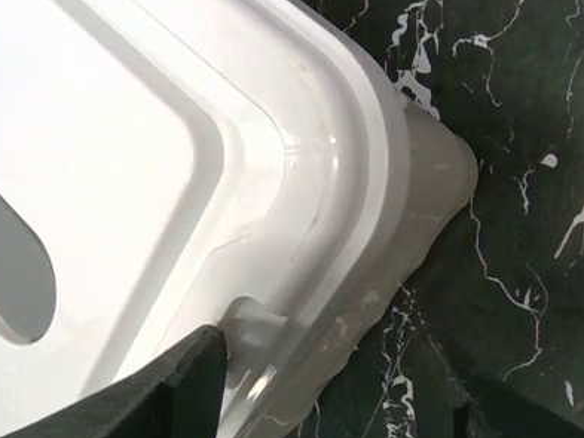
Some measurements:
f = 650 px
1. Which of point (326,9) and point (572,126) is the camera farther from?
Point (326,9)
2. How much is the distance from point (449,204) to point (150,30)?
14 centimeters
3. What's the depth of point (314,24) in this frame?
14 centimeters
